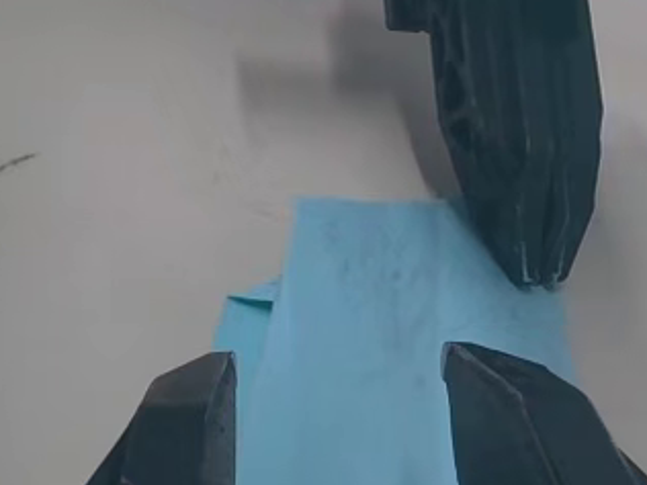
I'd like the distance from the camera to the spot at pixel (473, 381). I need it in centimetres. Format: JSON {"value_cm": 8.7}
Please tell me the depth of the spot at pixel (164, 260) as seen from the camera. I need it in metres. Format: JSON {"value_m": 0.151}
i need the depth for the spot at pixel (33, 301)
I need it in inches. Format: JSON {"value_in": 5.3}
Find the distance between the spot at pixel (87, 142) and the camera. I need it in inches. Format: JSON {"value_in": 6.5}
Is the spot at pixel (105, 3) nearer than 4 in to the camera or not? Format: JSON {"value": false}
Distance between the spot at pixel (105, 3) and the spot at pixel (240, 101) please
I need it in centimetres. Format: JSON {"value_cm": 4.6}
